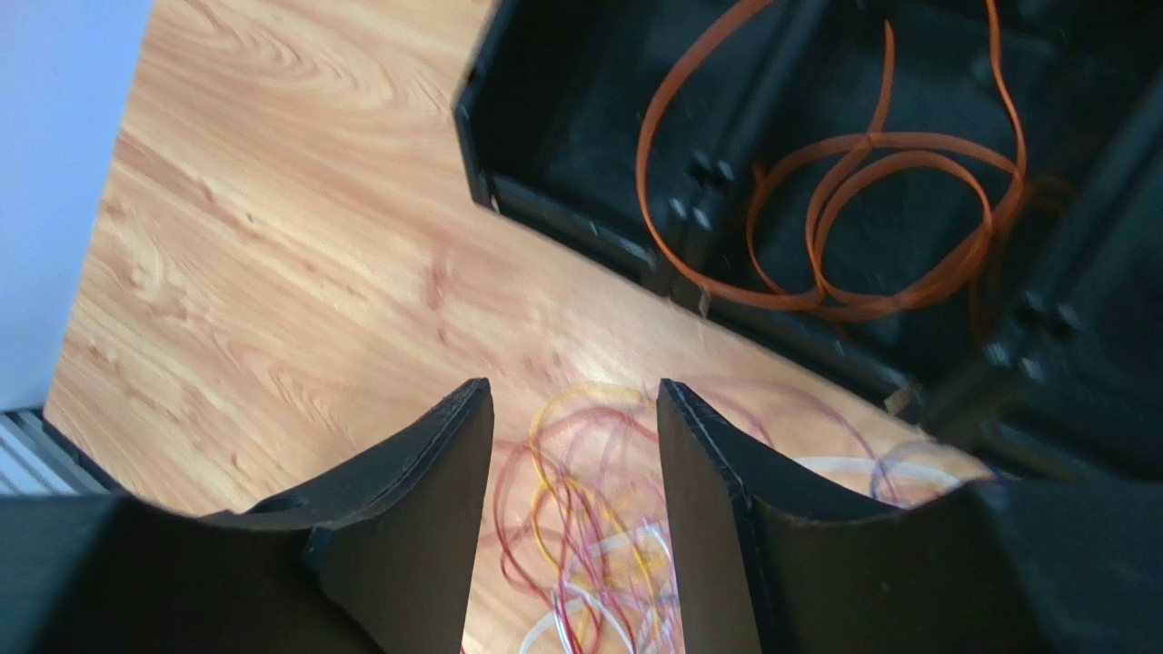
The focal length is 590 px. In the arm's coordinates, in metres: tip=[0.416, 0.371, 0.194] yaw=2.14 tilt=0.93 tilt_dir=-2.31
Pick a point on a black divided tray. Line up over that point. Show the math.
Black divided tray: pixel (575, 57)
Spot straight below the gripper: (685, 358)
Gap right in the picture ~ -0.052 m
Gap up in the picture ~ 0.160 m
Picture right, in the arm's axes = (cos(yaw), sin(yaw)) = (cos(2.14), sin(2.14)) = (-0.539, 0.842)
Picture up, in the arm's axes = (-sin(yaw), cos(yaw)) = (-0.842, -0.539)
Move = gap right * picture right + gap up * picture up = -0.052 * (-0.539, 0.842) + 0.160 * (-0.842, -0.539) = (-0.107, -0.130) m
New position = tip + move = (0.416, 0.371) + (-0.107, -0.130) = (0.309, 0.241) m
Distance to move = sqrt((-0.107)**2 + (-0.130)**2) = 0.168 m
Already lined up (within 0.02 m)? 0.168 >= 0.02, so no
